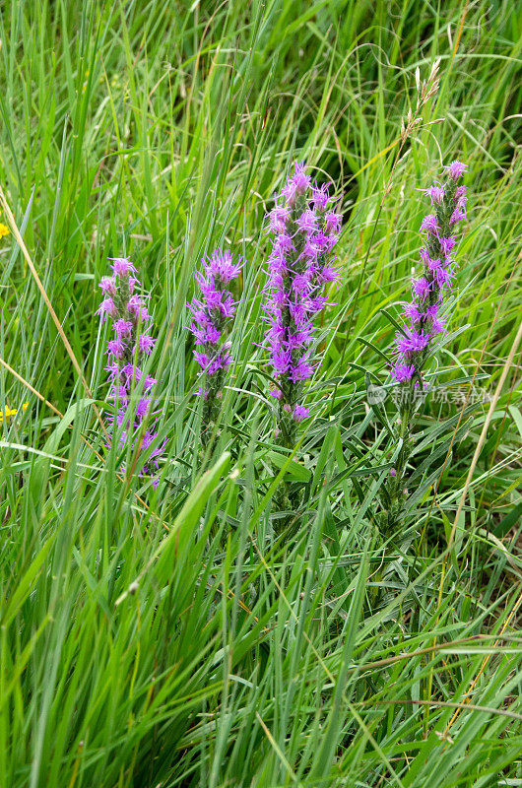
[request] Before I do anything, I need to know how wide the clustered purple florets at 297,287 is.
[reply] 4.5 centimeters
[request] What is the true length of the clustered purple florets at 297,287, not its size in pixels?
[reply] 18.3 centimeters
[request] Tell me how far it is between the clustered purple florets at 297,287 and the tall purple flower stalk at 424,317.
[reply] 11.5 centimeters
